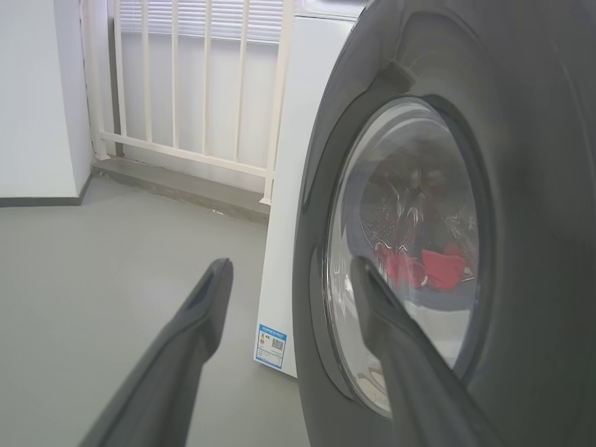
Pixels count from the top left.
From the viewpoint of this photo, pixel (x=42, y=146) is 1.3 metres away.
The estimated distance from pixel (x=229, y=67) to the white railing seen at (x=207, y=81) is 0.1 metres.
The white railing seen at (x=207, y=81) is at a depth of 1.2 metres.
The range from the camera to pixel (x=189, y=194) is 1.4 metres.
